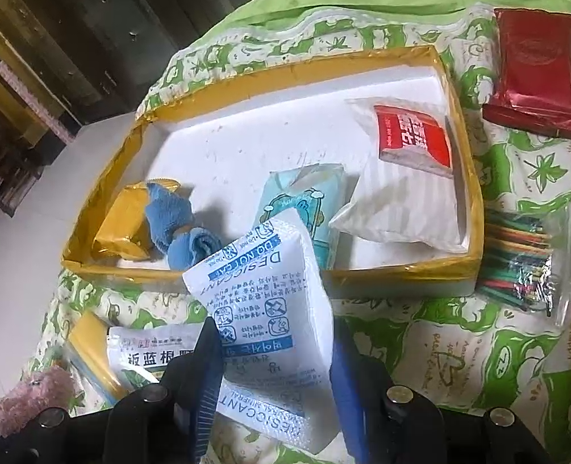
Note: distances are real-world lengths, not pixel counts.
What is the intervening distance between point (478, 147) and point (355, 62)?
4.71 inches

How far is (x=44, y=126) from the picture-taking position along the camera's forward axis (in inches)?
83.03

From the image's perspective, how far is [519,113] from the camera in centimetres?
18.0

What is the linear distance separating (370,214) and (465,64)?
170mm

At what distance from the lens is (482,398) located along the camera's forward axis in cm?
12.4

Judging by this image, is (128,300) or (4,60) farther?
(4,60)

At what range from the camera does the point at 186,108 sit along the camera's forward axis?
1.072 ft

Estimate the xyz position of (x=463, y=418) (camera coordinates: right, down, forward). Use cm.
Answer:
(4.5, 4.6, 6.9)

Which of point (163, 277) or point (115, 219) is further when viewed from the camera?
point (115, 219)

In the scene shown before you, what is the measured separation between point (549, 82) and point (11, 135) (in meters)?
2.994

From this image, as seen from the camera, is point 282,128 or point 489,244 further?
point 282,128

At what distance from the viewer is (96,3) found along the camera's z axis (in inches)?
48.47

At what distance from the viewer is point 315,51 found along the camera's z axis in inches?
12.29

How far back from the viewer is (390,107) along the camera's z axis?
0.647ft

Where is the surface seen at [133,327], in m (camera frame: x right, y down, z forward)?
(-0.112, 0.071, 0.235)

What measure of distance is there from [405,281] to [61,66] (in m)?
2.528

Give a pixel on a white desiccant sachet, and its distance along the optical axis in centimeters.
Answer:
(264,298), 11.3 centimeters

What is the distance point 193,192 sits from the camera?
0.288 m
